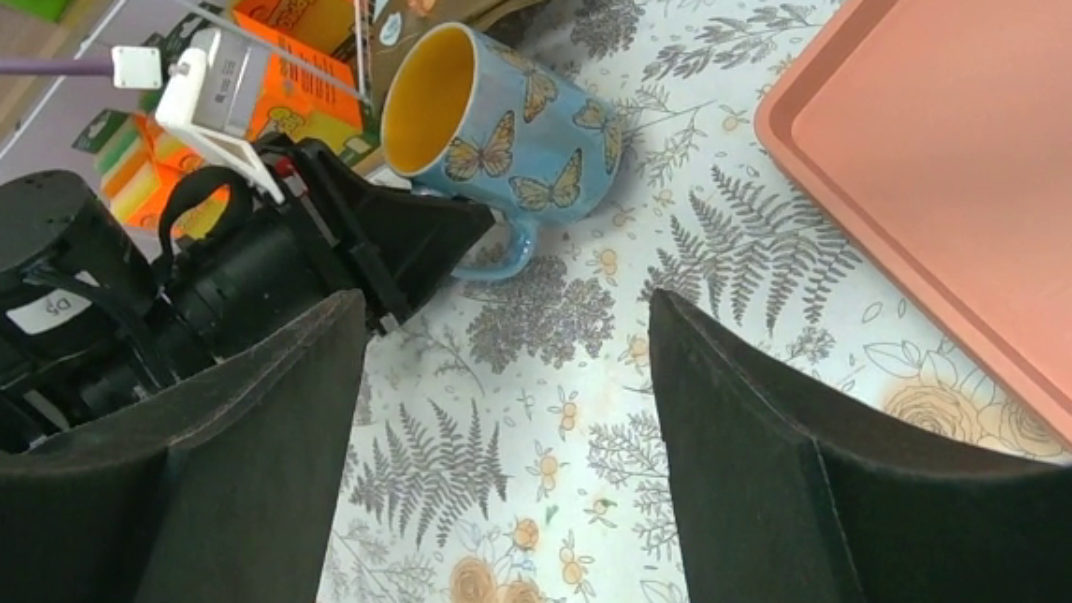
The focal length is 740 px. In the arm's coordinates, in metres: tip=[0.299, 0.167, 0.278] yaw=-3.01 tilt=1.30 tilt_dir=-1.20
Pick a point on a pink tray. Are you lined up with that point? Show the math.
Pink tray: at (941, 118)
Going straight down, the gripper lands at: (884, 404)
Error right in the picture ≈ 0.050 m
Error up in the picture ≈ 0.124 m
Picture right, in the arm's axes = (cos(yaw), sin(yaw)) = (cos(-3.01), sin(-3.01)) = (-0.991, -0.131)
Picture up, in the arm's axes = (-sin(yaw), cos(yaw)) = (0.131, -0.991)
Move = error right × picture right + error up × picture up = 0.050 × (-0.991, -0.131) + 0.124 × (0.131, -0.991) = (-0.033, -0.129) m
Target = tip + move = (0.299, 0.167) + (-0.033, -0.129) = (0.266, 0.038) m
Length of the move = √((-0.033)² + (-0.129)²) = 0.133 m
Lined up (within 0.02 m)? 0.133 ≥ 0.02, so no
